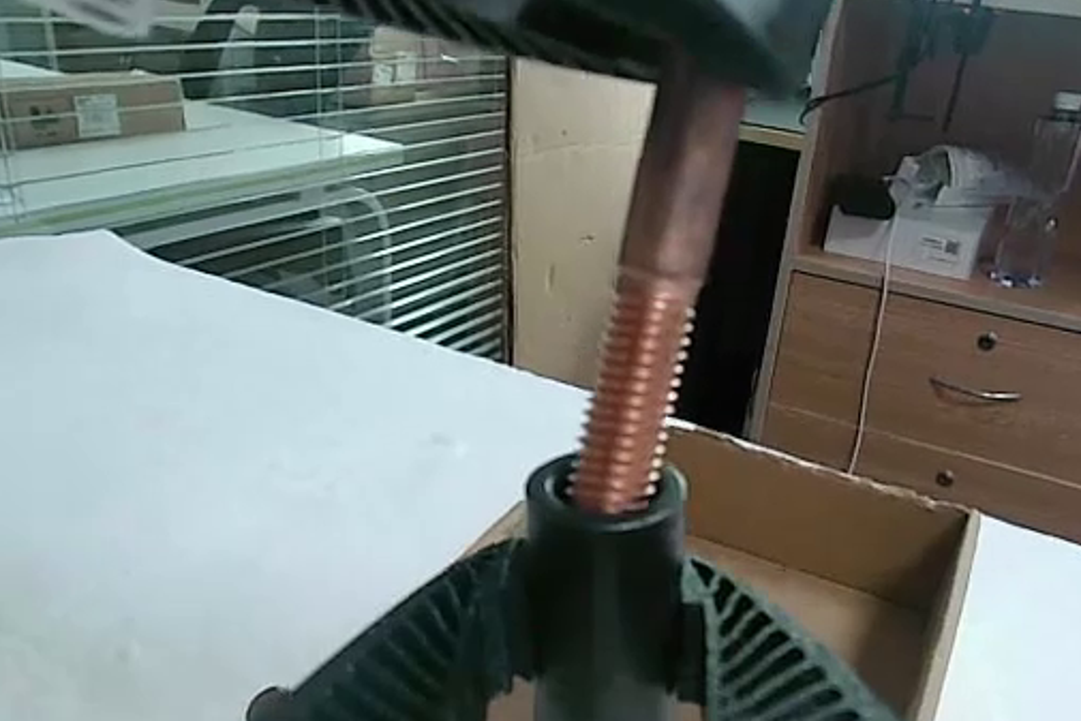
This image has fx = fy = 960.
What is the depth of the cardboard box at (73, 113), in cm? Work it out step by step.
Physical size ≈ 5.8 cm
Opposite edges: (71, 75), (75, 141)
Size in the image = √((75 − 71)² + (141 − 75)²) = 66 px
Depth = focal length × physical size ÷ size in the image = 960 × 5.8 ÷ 66 = 84.4 cm
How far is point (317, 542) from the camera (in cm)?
40.1
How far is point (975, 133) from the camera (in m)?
1.212
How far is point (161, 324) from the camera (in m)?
0.571
